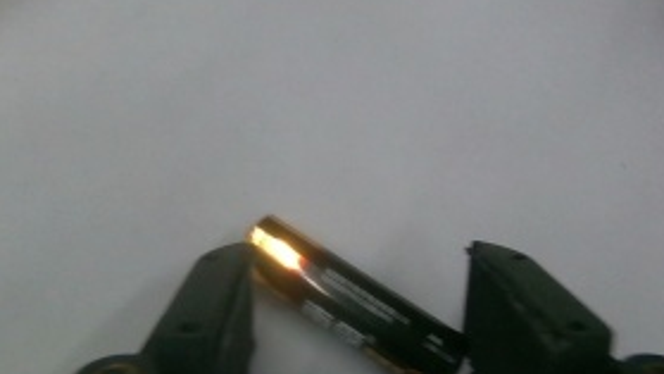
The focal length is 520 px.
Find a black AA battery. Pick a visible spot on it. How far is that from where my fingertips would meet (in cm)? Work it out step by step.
Where the fingertips would meet: at (353, 287), depth ≈ 11.4 cm
Black AA battery: at (358, 320), depth ≈ 10.4 cm
Ahead = object depth - fingertip depth = 10.4 - 11.4 = -1.0 cm
Right of the fingertips ≈ 0.0 cm
Down from the fingertips ≈ 0.6 cm
Distance = √(ahead² + right² + down²) = √((-1.0)² + 0.0² + 0.6²) = 1.2 cm
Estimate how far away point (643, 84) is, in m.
0.159
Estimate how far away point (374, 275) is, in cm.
12.1
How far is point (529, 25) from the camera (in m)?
0.166
